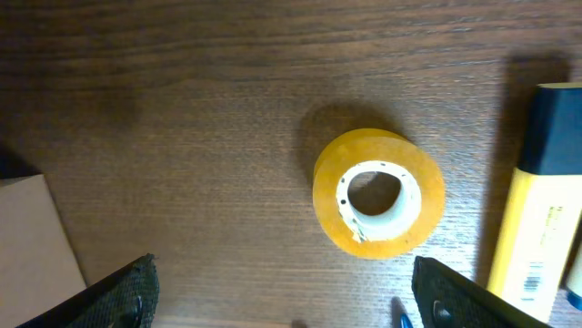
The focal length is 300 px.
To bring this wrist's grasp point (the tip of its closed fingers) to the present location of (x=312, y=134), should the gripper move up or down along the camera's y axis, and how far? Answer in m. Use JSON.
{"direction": "up", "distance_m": 0.048}

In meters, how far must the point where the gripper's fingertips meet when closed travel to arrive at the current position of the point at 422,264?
0.042

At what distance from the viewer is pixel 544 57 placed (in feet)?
0.392

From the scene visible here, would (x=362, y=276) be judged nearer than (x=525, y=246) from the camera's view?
No

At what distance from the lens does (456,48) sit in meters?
0.122

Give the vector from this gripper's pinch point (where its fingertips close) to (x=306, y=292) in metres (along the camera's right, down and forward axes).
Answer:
(0.010, 0.037, 0.069)

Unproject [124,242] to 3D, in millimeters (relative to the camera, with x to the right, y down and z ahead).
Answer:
(-92, 45, 165)

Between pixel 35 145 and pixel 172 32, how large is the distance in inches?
3.79

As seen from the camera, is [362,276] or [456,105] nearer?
[456,105]

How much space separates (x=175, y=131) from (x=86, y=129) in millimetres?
46

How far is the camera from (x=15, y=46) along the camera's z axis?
5.42 inches

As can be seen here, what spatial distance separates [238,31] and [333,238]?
0.325 ft

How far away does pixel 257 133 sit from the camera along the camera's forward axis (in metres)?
0.140

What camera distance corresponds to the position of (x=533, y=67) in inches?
4.76

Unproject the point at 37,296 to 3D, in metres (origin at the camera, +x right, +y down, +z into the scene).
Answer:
(-0.130, 0.069, 0.151)

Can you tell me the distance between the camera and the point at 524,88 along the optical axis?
0.405 ft

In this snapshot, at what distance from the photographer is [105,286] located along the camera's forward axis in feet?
0.232

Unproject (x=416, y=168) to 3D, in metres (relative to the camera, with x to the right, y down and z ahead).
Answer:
(0.052, 0.002, 0.118)

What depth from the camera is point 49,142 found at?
0.495 ft

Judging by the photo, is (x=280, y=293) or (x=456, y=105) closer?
(x=456, y=105)

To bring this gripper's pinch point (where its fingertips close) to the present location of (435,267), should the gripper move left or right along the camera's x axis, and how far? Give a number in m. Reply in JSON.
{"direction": "right", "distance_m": 0.042}

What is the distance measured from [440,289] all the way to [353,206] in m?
0.067

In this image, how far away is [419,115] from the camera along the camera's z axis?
13.1 centimetres

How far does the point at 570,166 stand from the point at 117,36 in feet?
0.645

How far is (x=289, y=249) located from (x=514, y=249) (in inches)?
4.06
